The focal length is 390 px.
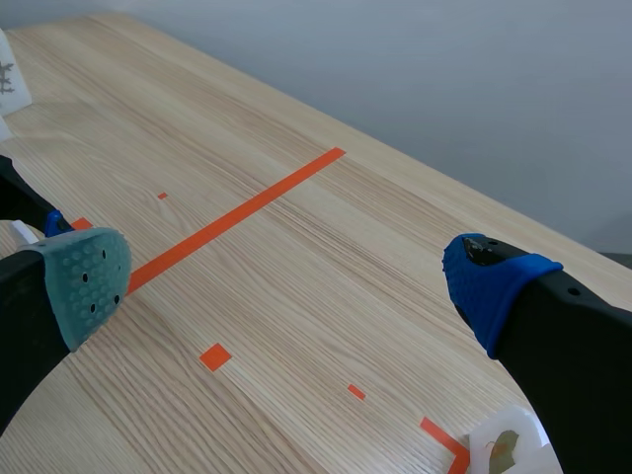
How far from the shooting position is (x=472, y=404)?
32.2cm

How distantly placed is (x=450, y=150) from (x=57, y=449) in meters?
1.09

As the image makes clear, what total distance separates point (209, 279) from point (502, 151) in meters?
1.02

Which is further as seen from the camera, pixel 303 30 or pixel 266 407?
pixel 303 30

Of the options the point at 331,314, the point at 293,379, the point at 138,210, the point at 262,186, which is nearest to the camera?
the point at 293,379

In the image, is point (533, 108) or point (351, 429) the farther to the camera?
point (533, 108)

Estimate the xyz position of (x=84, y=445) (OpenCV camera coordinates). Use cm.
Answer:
(-16.8, 14.9, 26.9)

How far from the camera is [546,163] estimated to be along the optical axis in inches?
45.34

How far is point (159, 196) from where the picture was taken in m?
0.45

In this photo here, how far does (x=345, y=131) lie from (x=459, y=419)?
0.42 m

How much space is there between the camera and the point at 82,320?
9.5 centimetres

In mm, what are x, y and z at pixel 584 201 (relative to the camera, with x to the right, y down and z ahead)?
(870, -110, 1270)

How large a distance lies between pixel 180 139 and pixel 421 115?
0.71 metres

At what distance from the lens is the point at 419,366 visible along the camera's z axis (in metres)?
0.34

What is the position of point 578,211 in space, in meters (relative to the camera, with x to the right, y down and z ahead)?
(0.873, -0.079, 1.303)

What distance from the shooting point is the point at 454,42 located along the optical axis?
0.89 metres

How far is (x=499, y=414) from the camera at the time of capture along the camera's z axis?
269 millimetres

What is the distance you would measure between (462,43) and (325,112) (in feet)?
1.20

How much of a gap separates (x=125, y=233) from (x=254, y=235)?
0.13 meters

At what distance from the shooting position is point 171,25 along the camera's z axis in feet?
2.83

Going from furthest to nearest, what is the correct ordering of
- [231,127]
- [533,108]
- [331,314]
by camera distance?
[533,108]
[231,127]
[331,314]

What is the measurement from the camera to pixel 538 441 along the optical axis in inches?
8.74
